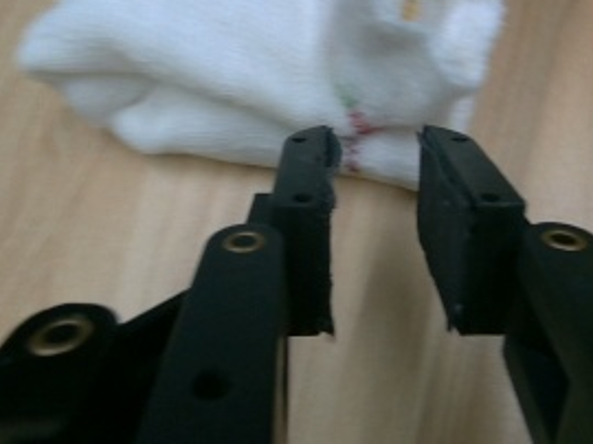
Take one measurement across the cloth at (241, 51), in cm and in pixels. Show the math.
Physical span ≈ 12.6 cm
Opposite edges: (18, 51), (488, 51)
Span in pixels = 488 − 18 = 470 px
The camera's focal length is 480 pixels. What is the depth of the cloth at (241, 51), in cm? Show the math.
Depth = focal length × physical span ÷ span in pixels = 480 × 12.6 ÷ 470 = 12.9 cm
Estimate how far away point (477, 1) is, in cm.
12.2
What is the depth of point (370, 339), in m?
0.12
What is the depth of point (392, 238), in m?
0.13
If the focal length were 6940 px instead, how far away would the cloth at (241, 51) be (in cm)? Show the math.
Depth = focal length × physical span ÷ span in pixels = 6940 × 12.6 ÷ 470 = 186.1 cm
